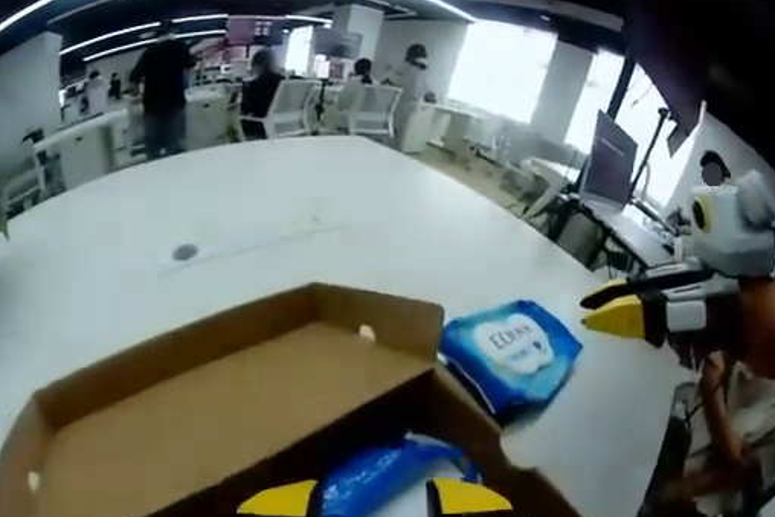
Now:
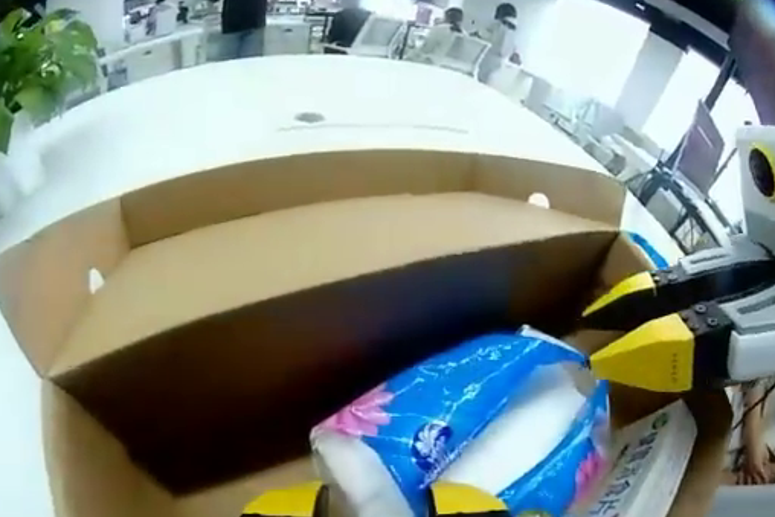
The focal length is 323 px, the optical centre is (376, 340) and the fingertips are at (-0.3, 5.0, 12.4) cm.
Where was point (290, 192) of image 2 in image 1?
[150, 372]
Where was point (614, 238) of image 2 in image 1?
[430, 373]
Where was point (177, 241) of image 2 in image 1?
[90, 423]
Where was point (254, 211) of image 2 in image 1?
[136, 389]
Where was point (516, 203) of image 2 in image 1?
[351, 335]
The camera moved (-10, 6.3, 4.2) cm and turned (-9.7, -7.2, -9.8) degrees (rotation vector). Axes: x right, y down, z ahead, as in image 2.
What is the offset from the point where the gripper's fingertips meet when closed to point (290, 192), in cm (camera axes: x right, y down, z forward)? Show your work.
Match in image 1: (150, 372)
Lens distortion: too large to triangulate
Depth: about 20.5 cm
Right of the camera: about -6.1 cm
Down from the camera: about -10.4 cm
From the fingertips = (right, down, depth) - fingertips = (-6.1, -10.4, 20.5) - (-0.3, 5.0, 12.4) = (-5.8, -15.4, 8.1) cm
Would the fingertips close on that exact spot? no
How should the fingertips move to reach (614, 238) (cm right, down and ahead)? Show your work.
Match in image 1: (430, 373)
Lens distortion: too large to triangulate
Depth: about 16.3 cm
Right of the camera: about 15.7 cm
Down from the camera: about -6.7 cm
From the fingertips = (right, down, depth) - fingertips = (15.7, -6.7, 16.3) - (-0.3, 5.0, 12.4) = (16.0, -11.7, 3.9) cm
Would the fingertips close on that exact spot? no
